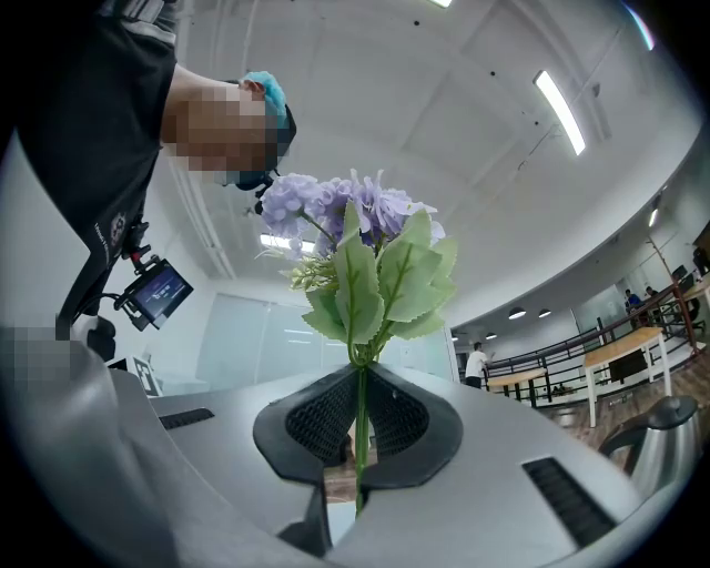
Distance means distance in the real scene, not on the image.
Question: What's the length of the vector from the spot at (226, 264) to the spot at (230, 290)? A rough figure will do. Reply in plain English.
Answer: The distance is about 0.6 meters.

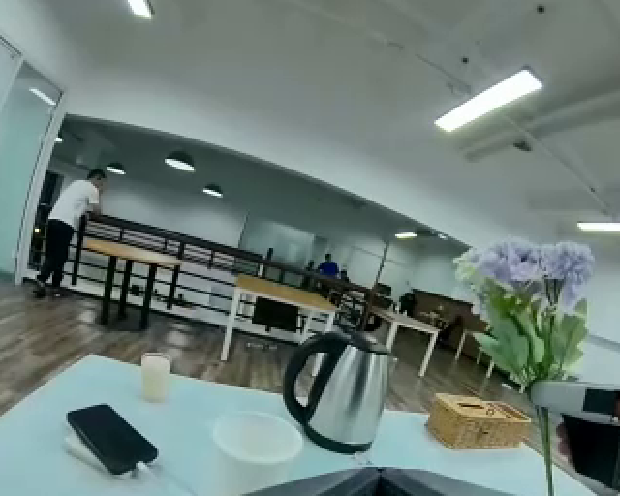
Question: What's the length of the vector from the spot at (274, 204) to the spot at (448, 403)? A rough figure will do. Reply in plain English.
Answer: The distance is about 4.8 meters.

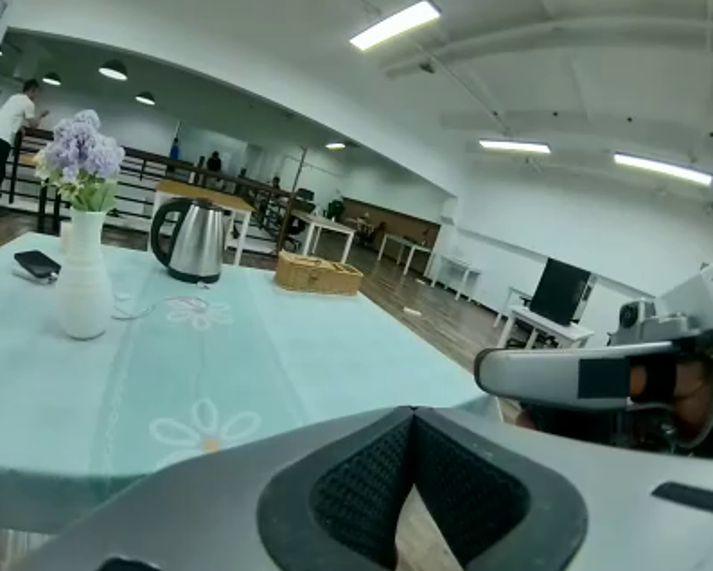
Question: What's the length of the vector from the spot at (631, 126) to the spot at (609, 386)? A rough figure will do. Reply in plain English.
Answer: The distance is about 4.3 meters.

